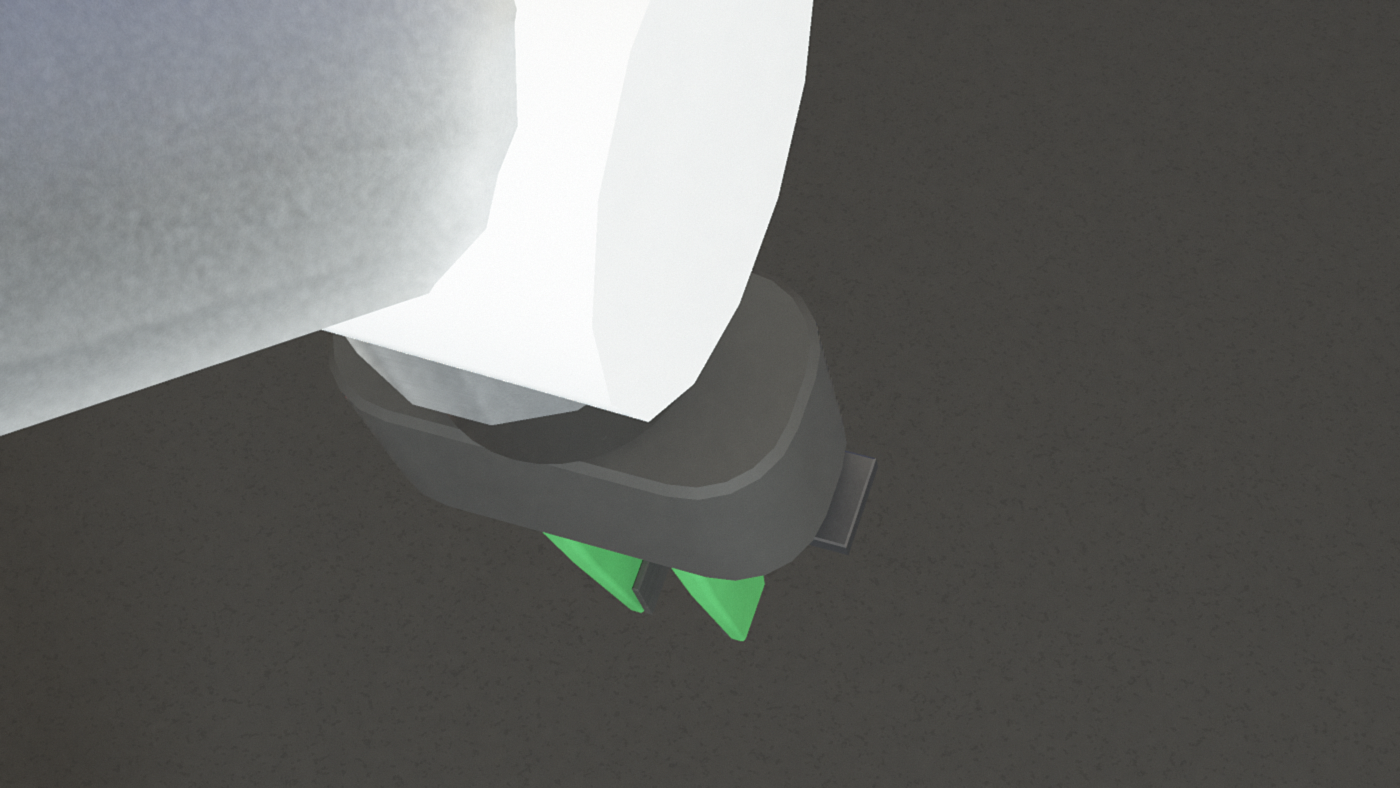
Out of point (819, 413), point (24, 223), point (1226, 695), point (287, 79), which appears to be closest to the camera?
point (24, 223)

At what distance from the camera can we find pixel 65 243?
232 millimetres

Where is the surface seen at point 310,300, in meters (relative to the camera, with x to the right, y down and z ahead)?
(-0.053, -0.013, 0.305)

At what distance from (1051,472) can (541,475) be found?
454 mm

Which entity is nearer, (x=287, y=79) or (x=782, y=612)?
(x=287, y=79)

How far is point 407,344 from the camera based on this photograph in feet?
1.24

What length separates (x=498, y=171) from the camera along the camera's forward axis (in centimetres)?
34.1

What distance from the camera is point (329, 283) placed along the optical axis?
0.30 meters

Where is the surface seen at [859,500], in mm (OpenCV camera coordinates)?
(38, 25, 531)

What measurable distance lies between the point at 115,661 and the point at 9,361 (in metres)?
0.65

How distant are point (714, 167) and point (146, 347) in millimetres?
144

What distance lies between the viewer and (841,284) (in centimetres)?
99.7

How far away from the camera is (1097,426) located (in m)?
0.93

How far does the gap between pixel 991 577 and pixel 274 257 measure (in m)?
0.62

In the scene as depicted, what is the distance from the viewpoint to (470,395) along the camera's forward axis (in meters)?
0.43

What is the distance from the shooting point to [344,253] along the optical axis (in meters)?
0.30

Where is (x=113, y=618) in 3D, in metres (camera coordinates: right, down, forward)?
(-0.226, 0.086, 0.868)

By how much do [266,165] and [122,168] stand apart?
31mm

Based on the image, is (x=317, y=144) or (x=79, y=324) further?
(x=317, y=144)

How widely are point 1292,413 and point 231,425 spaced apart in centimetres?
44.2

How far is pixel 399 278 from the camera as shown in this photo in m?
0.33

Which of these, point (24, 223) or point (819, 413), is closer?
point (24, 223)

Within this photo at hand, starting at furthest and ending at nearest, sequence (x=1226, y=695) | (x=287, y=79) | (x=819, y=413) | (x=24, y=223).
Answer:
(x=1226, y=695) > (x=819, y=413) > (x=287, y=79) > (x=24, y=223)
